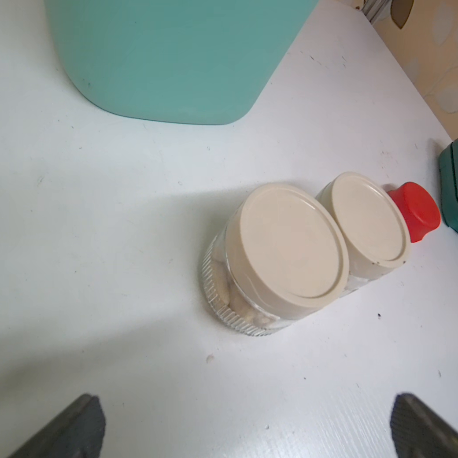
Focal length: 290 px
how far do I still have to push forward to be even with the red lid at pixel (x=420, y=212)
26.9 centimeters more.
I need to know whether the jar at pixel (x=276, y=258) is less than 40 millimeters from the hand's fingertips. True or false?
False.
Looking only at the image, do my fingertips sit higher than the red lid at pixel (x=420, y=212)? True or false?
False.
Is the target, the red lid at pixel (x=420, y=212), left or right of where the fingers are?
Right, no doubt.
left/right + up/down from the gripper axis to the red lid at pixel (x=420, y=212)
It's 20.9 centimeters to the right and 4.2 centimeters down.
